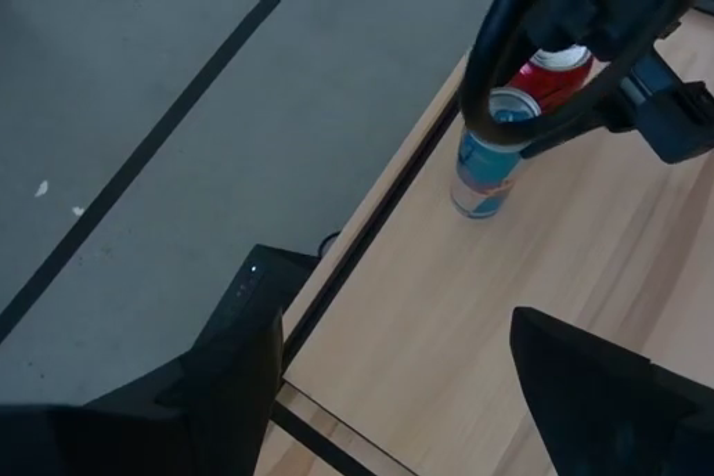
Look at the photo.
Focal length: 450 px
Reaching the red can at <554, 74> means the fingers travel 12.9 cm right, 6.8 cm up and 26.5 cm forward.
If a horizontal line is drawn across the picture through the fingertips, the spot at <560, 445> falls below it.
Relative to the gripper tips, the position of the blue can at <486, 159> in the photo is higher.
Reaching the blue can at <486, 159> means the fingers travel 7.4 cm right, 0.9 cm up and 23.2 cm forward.
